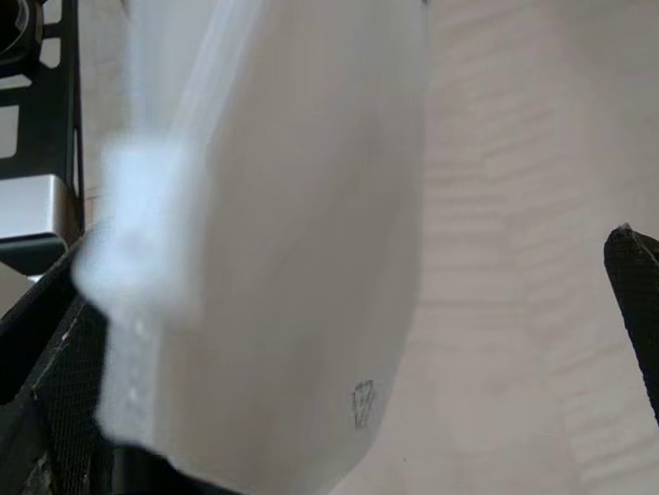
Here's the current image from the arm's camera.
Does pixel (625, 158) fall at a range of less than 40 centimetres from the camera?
yes
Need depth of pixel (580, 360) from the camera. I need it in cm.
Around 25.5 centimetres.
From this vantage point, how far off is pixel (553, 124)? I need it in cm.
Pixel (553, 124) sits about 30.3 centimetres away.
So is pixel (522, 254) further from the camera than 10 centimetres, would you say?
yes
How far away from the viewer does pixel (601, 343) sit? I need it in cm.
The depth is 25.7 centimetres.
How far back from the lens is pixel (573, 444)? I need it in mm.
Pixel (573, 444) sits about 241 millimetres away.
